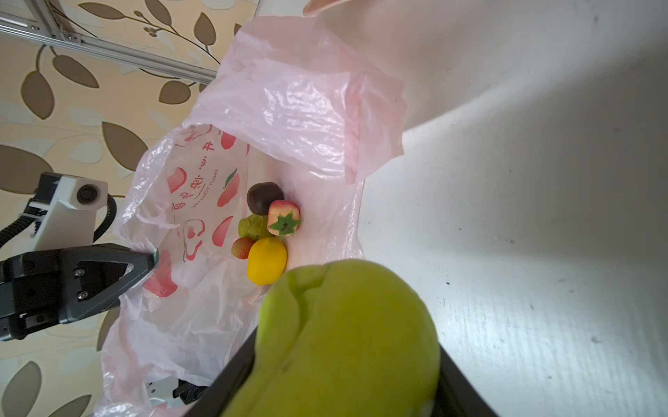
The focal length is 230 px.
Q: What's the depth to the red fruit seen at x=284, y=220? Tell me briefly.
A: It's 33.9 centimetres away.
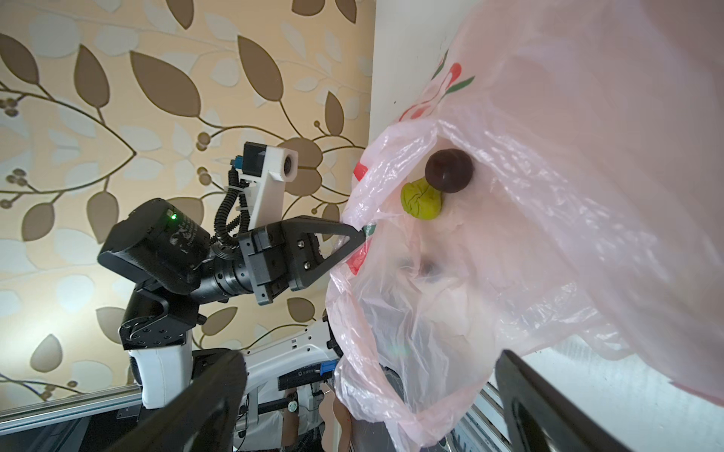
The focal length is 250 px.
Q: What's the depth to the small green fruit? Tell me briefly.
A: It's 39.1 centimetres away.
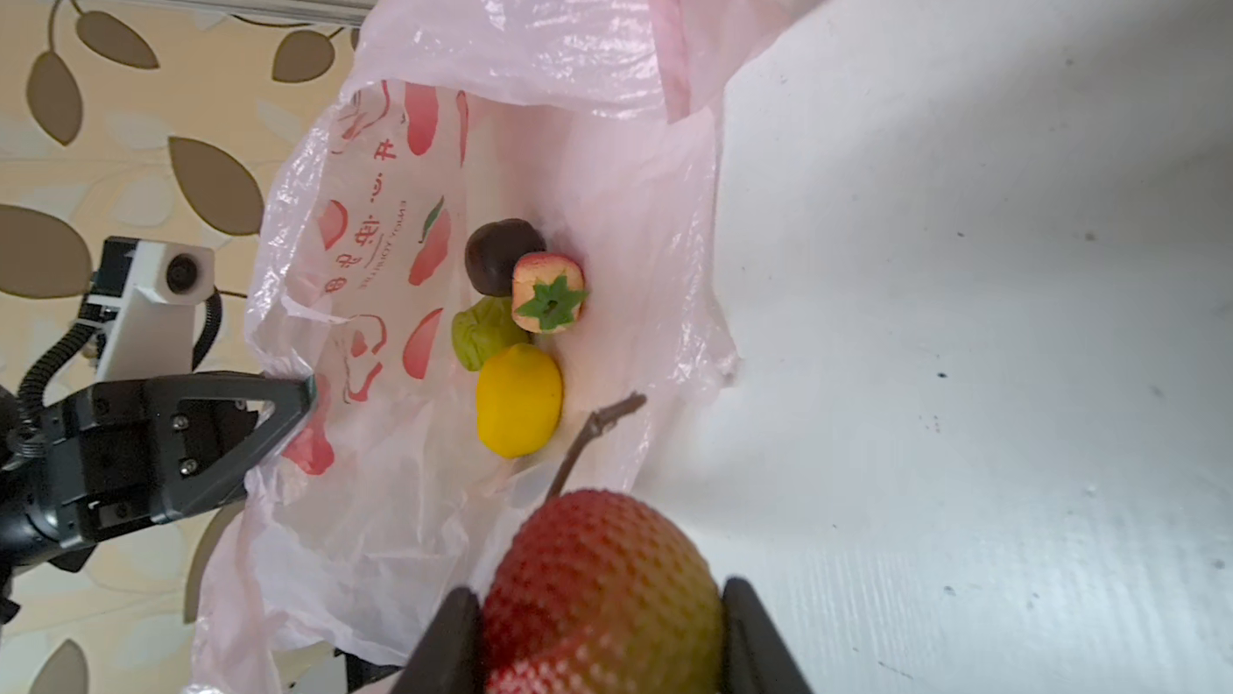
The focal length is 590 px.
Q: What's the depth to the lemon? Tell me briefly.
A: It's 41.4 centimetres away.
